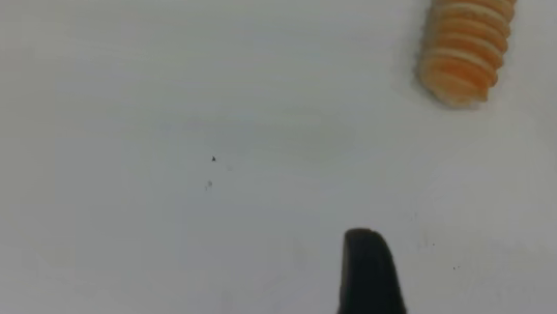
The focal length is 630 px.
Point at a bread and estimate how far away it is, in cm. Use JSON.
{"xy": [468, 30], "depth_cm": 49.4}
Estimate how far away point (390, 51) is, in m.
0.53
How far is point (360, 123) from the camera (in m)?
0.50
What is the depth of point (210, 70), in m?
0.53
